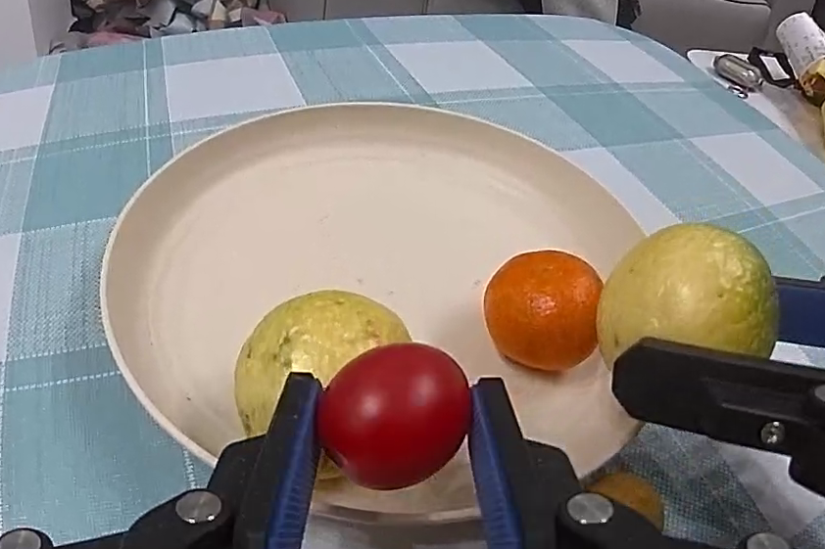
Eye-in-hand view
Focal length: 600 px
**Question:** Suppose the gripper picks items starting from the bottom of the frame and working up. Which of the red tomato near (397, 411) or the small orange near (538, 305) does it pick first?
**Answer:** the red tomato

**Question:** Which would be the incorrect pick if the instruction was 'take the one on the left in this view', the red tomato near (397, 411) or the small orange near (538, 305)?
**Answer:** the small orange

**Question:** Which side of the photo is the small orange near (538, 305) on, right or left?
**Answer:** right

